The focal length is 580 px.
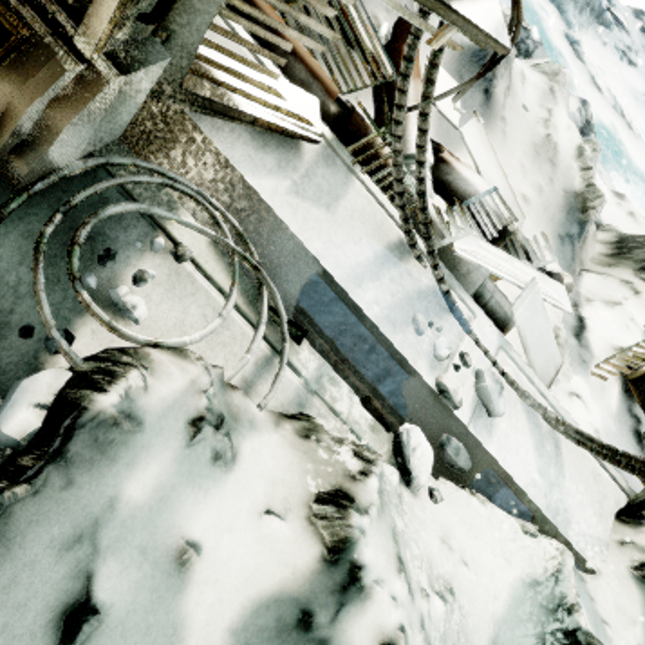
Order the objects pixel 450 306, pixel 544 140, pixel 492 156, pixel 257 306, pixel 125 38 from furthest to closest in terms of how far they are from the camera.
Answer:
pixel 544 140, pixel 492 156, pixel 450 306, pixel 257 306, pixel 125 38

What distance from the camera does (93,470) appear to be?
138 cm

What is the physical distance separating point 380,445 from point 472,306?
3.08ft

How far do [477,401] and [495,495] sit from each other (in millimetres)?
375

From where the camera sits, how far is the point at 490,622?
6.65ft

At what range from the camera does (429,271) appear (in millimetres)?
2589

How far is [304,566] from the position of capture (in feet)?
5.12

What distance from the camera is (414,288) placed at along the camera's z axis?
98.0 inches

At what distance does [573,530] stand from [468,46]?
11.6ft

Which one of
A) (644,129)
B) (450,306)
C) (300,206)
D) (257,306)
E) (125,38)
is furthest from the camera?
(644,129)

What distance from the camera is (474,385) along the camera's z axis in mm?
2501

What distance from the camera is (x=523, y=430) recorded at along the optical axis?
8.52 feet

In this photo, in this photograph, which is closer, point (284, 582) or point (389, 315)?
point (284, 582)

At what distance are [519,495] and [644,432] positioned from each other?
54.4 inches

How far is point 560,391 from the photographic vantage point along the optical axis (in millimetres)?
3376

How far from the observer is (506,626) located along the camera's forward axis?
206cm

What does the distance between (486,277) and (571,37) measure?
8.12 metres

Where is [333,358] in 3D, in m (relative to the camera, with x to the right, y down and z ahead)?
(0.05, 0.12, 2.09)

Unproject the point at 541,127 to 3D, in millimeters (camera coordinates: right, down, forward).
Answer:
(1912, -1703, 4719)

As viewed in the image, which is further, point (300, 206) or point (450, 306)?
point (450, 306)

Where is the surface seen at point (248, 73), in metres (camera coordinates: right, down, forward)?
(-0.28, -0.97, 2.19)

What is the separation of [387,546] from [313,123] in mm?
1606
